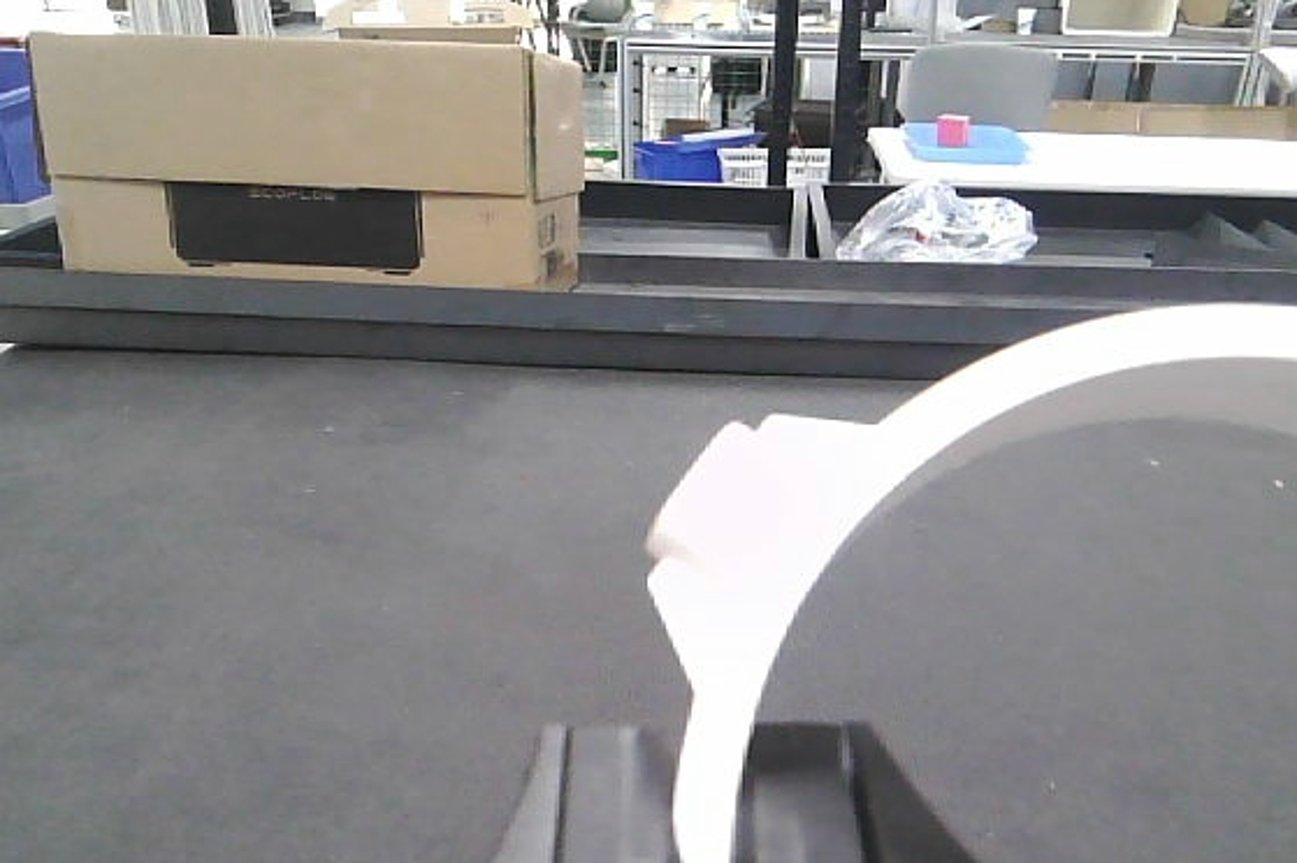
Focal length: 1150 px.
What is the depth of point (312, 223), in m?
1.101
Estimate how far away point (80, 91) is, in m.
1.053
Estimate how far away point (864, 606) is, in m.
0.731
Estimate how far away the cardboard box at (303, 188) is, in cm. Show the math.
Actual size ≈ 21.9 cm
Edges: (300, 277), (309, 40)
Size in pixels = √((309 - 300)² + (277 - 40)²) = 237 px
Depth = focal length × actual size / size in pixels = 1150 × 21.9 / 237 = 106.3 cm
